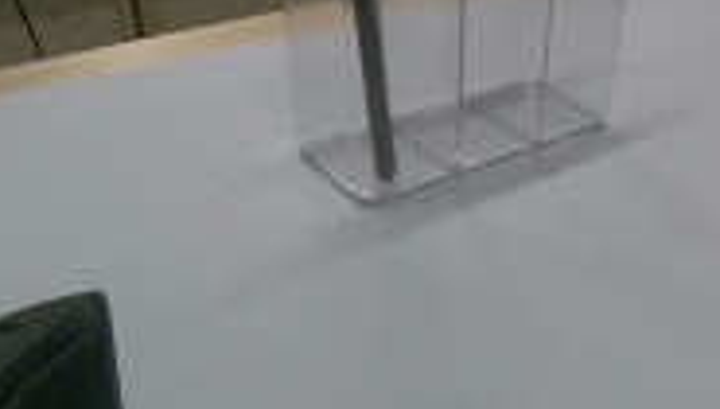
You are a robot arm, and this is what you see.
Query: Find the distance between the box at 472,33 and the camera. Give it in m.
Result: 0.304 meters
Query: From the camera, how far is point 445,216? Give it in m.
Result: 0.312 meters
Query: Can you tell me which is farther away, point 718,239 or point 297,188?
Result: point 297,188
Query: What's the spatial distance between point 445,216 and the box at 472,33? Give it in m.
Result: 0.066 meters
